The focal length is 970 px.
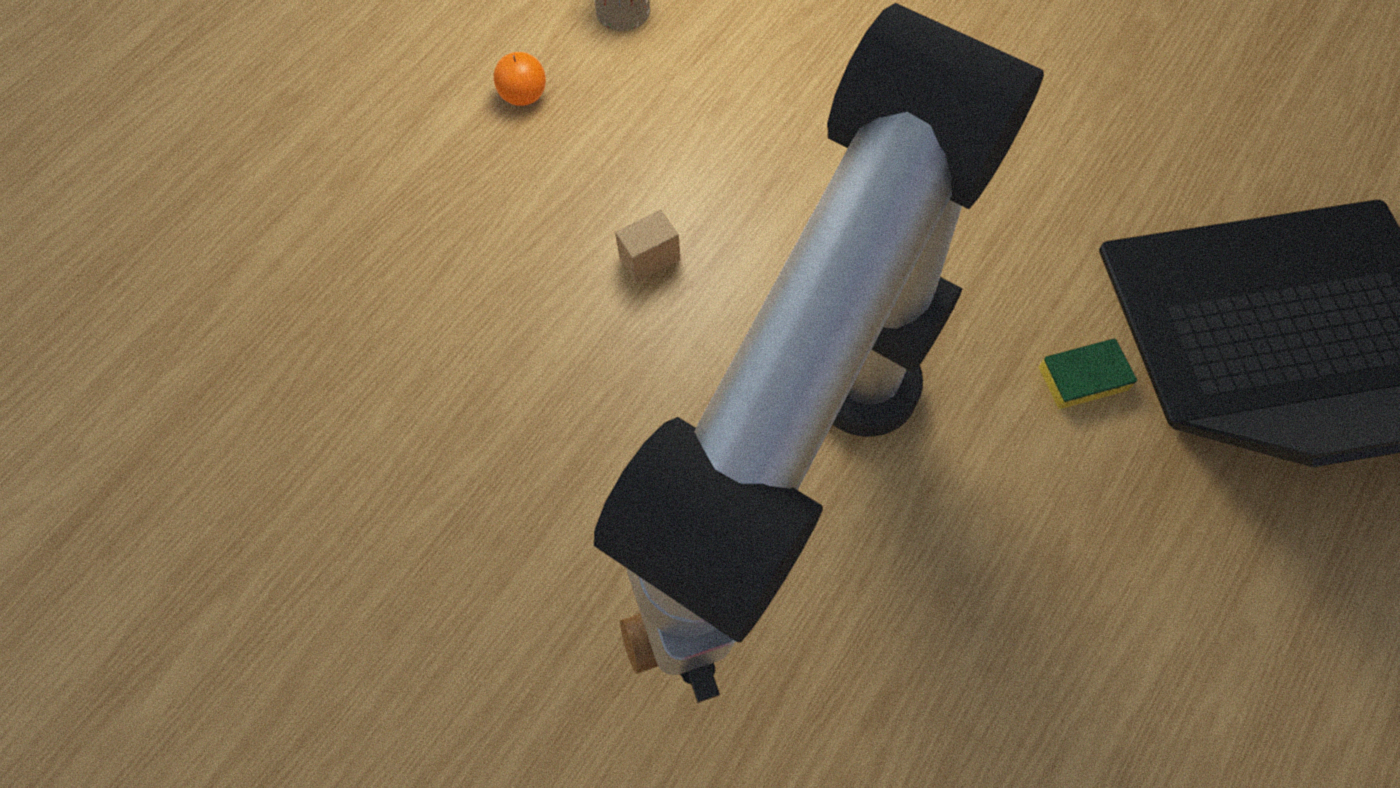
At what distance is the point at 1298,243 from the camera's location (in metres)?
1.130

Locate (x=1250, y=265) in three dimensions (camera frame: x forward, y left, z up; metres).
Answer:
(1.119, -0.638, 0.149)

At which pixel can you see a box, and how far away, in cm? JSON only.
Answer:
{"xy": [648, 245], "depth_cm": 109.6}

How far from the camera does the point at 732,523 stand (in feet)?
1.657

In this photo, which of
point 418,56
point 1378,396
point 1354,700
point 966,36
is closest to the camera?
point 966,36

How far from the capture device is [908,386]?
1038 millimetres

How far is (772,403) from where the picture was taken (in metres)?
0.527

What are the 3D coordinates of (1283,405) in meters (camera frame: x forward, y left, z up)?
(1.036, -0.626, -0.012)

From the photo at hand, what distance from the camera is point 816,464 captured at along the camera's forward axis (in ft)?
3.413

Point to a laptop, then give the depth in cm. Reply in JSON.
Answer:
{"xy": [1272, 329], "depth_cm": 108.3}

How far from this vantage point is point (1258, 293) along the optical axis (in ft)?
3.617

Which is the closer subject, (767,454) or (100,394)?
(767,454)

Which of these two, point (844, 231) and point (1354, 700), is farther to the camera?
point (1354, 700)

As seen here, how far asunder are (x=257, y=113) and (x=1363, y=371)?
136.2 cm

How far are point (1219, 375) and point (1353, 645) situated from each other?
0.299 metres

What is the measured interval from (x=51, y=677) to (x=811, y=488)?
31.05 inches

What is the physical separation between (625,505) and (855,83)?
0.914 feet

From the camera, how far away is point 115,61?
129.8 cm

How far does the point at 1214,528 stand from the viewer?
100.3 centimetres
